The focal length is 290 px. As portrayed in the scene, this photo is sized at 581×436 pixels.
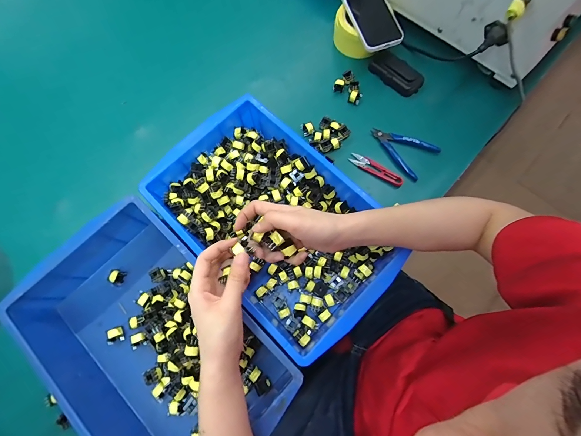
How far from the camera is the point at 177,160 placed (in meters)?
0.454

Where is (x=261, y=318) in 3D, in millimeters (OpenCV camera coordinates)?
(-39, 132, 376)

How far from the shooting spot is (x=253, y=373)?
1.370ft

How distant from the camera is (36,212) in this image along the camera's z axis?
54.0cm

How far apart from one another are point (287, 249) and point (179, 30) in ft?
2.013

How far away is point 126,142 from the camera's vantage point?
0.635 m

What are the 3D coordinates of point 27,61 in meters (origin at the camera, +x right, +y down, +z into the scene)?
(-0.549, -0.326, 0.595)

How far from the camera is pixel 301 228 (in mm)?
309

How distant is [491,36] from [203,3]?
1.913 ft

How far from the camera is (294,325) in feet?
1.427

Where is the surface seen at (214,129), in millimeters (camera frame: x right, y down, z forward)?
(-121, -140, 454)

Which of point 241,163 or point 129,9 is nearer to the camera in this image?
point 241,163

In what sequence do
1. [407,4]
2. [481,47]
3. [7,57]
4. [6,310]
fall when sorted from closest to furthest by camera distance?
[6,310] → [481,47] → [407,4] → [7,57]

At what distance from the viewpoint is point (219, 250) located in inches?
12.76

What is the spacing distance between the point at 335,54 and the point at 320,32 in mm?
59

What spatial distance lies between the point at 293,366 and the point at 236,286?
14.0cm

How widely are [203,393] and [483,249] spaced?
1.242 ft

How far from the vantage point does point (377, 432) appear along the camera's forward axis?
0.450 metres

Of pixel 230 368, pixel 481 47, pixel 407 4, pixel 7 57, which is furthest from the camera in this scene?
pixel 7 57

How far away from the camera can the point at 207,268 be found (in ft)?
1.048

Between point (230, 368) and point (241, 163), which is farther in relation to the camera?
point (241, 163)

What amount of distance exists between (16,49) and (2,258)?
43.8 cm

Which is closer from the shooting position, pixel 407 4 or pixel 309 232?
pixel 309 232
